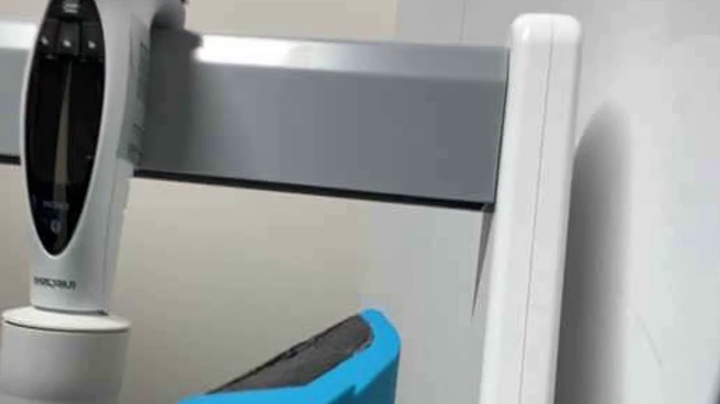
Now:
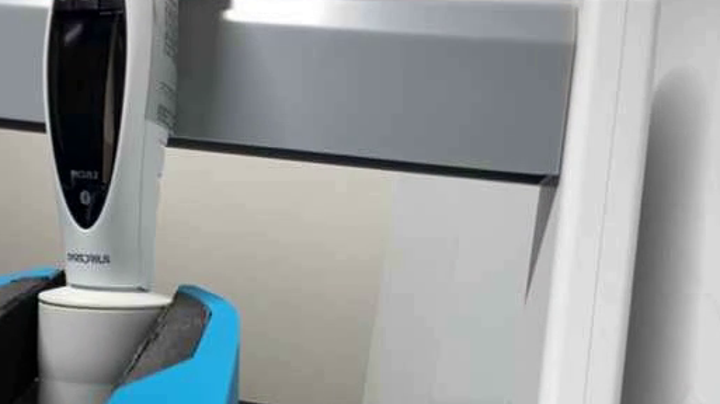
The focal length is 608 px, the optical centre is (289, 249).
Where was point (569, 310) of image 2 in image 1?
[503, 326]
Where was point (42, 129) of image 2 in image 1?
[17, 162]
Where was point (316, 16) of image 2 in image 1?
[274, 57]
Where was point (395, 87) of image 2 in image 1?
[345, 122]
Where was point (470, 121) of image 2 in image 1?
[414, 152]
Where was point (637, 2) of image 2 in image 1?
[561, 44]
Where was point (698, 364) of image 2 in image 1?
[628, 376]
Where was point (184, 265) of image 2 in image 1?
[173, 293]
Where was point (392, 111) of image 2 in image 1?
[343, 143]
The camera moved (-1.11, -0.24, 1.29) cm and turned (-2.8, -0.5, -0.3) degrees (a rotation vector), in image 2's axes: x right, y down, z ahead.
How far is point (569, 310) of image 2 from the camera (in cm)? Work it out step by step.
Same point in image 1: (503, 326)
Lens distortion: small
Corrected for the turn = (503, 326) rotated by (2.8, 0.5, 0.3) degrees = (508, 297)
Disparity in x = 508 − 569 = -61 px
Pixels from centre = 508 − 289 = 219 px
Depth = (focal length × move right − pixels from centre × move ahead) / disparity = (608 × (-1.11) − 219 × 1.29) / (-61) = (-674.88 − 282.51) / (-61) = -957.39 / (-61) = 15.7 cm
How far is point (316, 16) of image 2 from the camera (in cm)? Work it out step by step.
Same point in image 1: (274, 57)
Lens distortion: small
Corrected for the turn = (274, 57) rotated by (2.8, 0.5, 0.3) degrees = (280, 24)
Disparity in x = 280 − 316 = -36 px
Pixels from centre = 280 − 289 = -9 px
Depth = (focal length × move right − pixels from centre × move ahead) / disparity = (608 × (-1.11) − (-9) × 1.29) / (-36) = (-674.88 − (-11.61)) / (-36) = -663.27 / (-36) = 18.4 cm
